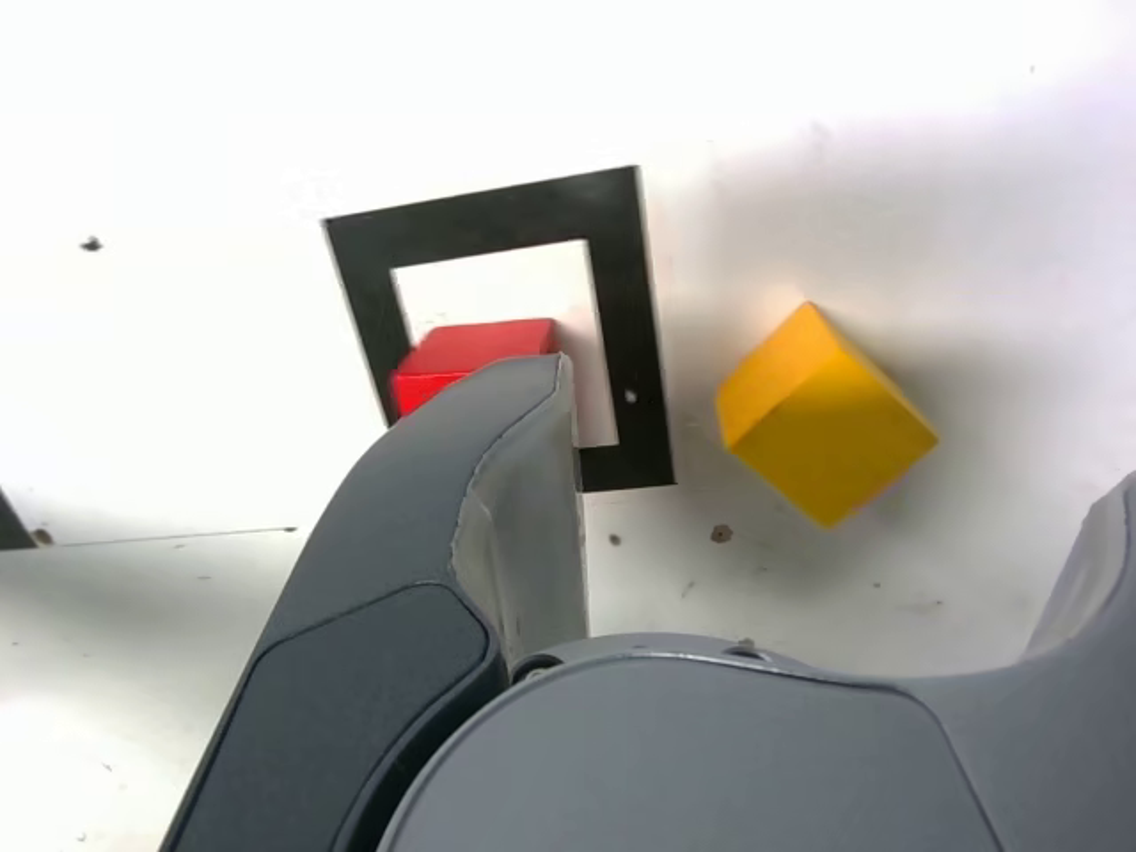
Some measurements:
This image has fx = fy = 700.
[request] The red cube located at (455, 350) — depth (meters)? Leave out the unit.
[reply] 0.203
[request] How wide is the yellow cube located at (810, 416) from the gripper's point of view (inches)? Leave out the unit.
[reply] 2.1
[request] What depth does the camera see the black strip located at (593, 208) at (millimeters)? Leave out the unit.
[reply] 203
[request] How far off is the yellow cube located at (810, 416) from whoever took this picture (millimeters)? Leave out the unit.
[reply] 181
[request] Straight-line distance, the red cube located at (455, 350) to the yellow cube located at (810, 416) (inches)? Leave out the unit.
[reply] 4.0
